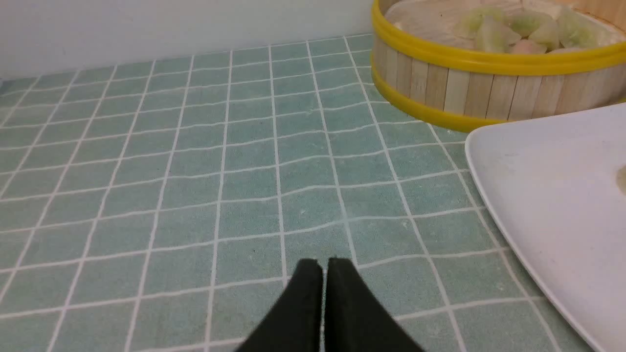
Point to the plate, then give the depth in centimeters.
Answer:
(547, 195), 31.7 centimeters

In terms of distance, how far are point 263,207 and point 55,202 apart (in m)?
0.178

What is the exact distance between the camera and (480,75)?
35.5 cm

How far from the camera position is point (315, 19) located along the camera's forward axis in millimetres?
553

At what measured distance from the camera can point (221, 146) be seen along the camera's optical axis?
1.344ft

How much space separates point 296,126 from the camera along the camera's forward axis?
423 mm

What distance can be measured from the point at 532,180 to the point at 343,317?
291 millimetres

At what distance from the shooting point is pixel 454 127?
15.55 inches

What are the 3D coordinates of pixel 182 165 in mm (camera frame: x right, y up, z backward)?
(-117, 15, -393)

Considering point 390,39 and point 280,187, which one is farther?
point 390,39

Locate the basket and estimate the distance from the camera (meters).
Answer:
(469, 92), 0.369 meters

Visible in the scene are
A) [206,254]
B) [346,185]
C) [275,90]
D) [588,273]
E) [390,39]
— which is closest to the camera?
[588,273]

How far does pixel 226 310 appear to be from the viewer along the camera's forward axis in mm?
275

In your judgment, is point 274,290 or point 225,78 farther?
point 225,78

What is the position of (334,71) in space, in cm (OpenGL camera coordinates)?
(2.3, 12.6, -50.1)

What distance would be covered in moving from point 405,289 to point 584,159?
0.186 meters

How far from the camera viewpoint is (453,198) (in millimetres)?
330

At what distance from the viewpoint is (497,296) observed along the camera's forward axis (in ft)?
0.870

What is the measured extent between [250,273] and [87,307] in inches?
4.17
